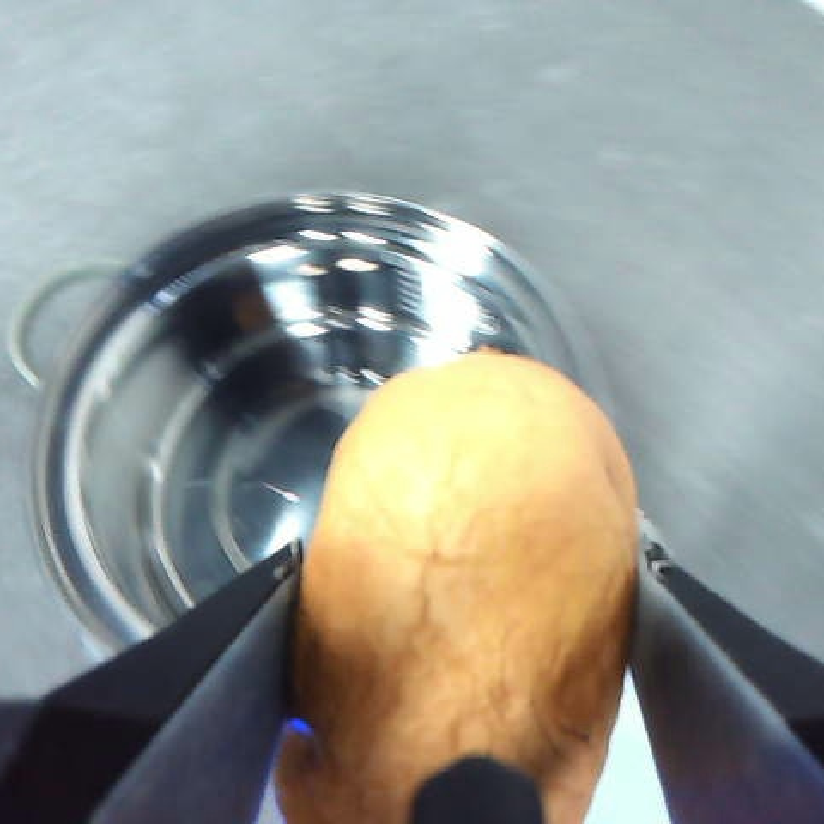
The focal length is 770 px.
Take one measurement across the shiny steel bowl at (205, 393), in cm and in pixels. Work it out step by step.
True size: about 22.5 cm
Edge pixels: (35, 502), (509, 252)
Size in the image = sqrt((509 - 35)^2 + (502 - 252)^2) = 536 px
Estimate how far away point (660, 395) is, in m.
0.484
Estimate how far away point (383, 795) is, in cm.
9.6
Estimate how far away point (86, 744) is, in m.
0.065
